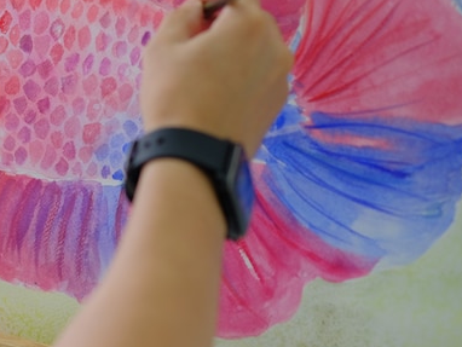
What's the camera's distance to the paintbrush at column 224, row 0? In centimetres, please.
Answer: 71.4 centimetres
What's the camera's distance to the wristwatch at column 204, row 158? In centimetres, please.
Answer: 65.3 centimetres
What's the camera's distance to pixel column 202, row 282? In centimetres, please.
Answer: 63.5 centimetres
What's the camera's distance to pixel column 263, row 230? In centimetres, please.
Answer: 94.6 centimetres
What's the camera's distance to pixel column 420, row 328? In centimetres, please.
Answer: 89.6 centimetres
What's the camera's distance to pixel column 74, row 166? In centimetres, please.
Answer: 101.7 centimetres
